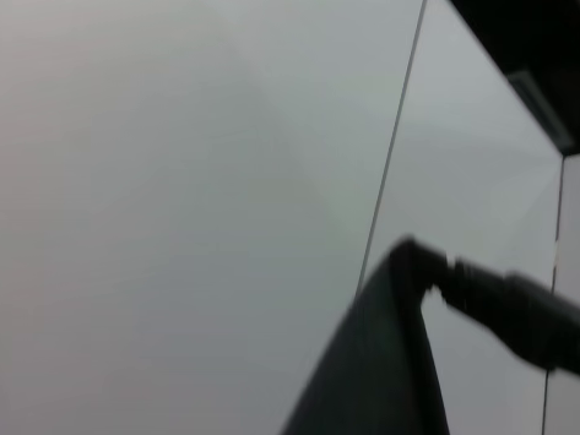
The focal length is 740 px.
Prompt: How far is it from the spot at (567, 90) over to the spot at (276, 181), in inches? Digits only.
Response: 97.9

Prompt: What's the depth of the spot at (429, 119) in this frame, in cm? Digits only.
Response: 88.0

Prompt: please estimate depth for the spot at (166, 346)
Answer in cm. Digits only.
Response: 55.6

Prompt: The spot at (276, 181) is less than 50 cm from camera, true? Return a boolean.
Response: False

